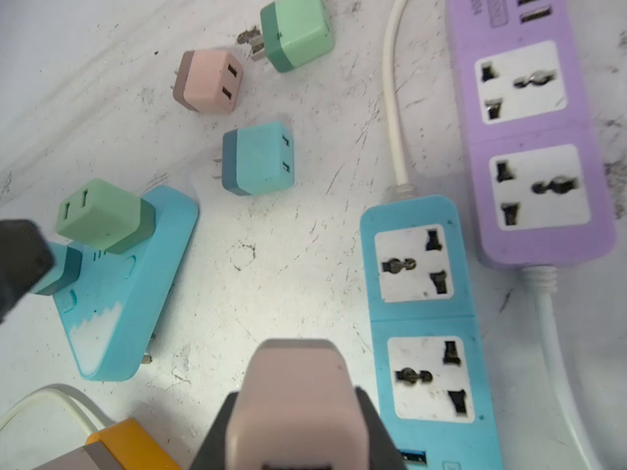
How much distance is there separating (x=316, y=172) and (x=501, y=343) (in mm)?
143

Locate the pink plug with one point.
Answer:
[295, 382]

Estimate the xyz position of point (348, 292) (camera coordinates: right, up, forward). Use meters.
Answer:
(0.021, -0.033, 0.212)

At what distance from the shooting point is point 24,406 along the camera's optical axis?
0.31 m

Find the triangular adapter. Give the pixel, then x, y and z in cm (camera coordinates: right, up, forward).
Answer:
[129,291], at (-12.7, -3.6, 22.2)

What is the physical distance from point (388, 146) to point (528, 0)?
95mm

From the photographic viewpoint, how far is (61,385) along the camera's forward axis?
0.979 ft

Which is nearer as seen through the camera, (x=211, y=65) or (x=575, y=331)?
(x=575, y=331)

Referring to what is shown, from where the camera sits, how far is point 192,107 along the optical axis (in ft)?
0.89

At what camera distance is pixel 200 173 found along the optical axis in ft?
0.89

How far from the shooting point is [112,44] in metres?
0.35

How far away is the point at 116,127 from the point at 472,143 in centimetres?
32.7

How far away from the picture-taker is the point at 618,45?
17.6 centimetres

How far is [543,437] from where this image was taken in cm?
16.8

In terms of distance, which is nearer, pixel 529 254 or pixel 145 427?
pixel 529 254

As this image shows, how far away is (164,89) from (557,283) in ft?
1.09

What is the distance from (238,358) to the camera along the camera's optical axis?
23.3cm

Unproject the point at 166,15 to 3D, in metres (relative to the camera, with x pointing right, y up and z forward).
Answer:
(-0.150, 0.209, 0.318)

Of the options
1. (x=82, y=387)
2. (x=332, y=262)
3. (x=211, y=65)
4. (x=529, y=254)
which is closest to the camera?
(x=529, y=254)
